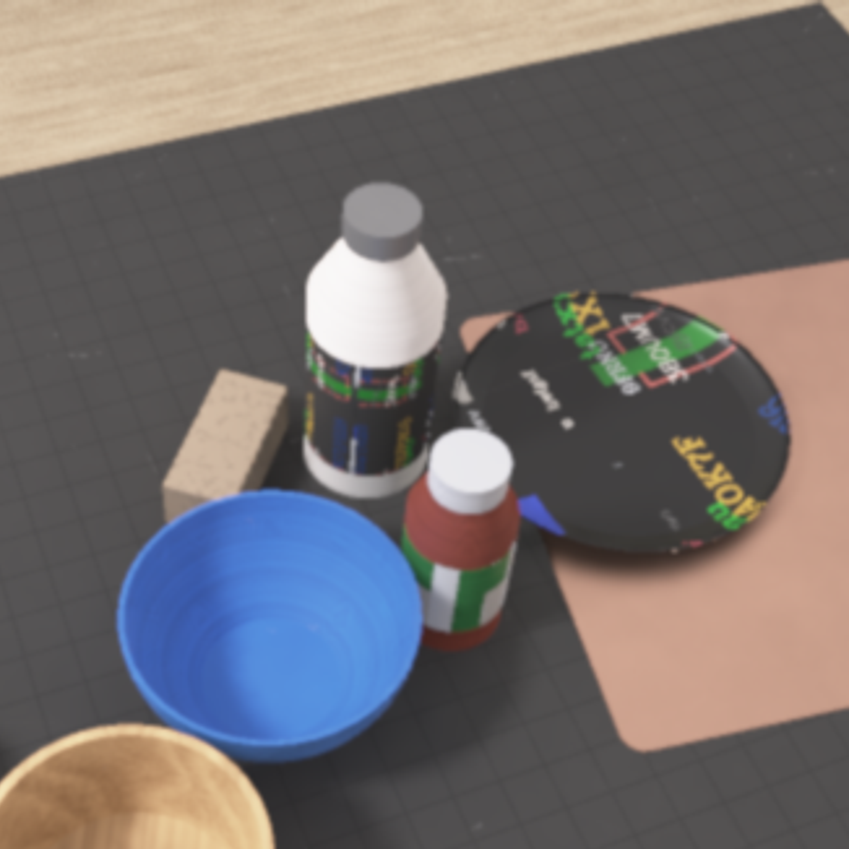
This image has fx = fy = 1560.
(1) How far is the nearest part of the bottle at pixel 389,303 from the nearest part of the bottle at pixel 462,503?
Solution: 0.041 m
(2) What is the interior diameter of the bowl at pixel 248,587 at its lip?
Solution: 0.110 m
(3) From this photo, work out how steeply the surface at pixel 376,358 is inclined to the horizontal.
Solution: 90 degrees
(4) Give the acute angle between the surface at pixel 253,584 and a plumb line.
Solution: 42 degrees
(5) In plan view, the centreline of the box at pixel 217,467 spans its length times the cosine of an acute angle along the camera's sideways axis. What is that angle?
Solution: 74 degrees
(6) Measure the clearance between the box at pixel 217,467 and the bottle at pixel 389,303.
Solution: 0.010 m
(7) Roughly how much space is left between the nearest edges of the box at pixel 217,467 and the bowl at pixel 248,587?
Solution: 0.020 m
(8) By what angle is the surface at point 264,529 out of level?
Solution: 69 degrees
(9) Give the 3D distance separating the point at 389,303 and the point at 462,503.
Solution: 0.087 m
